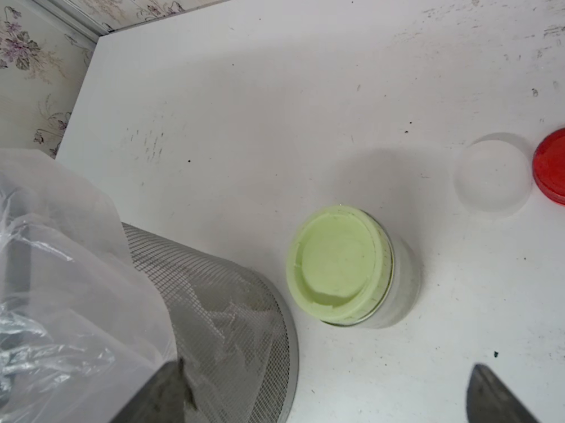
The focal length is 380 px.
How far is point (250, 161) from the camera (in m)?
0.495
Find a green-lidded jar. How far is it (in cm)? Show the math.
Position in the image: (350, 267)
Edge pixels: (315, 317), (385, 230)
Span in the image = sqrt((385 - 315)^2 + (317 - 230)^2) = 112 px
Real span ≈ 7.6 cm
Depth = focal length * real span / span in the image = 380 * 7.6 / 112 = 25.8 cm
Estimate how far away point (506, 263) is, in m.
0.324
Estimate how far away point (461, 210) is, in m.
0.355
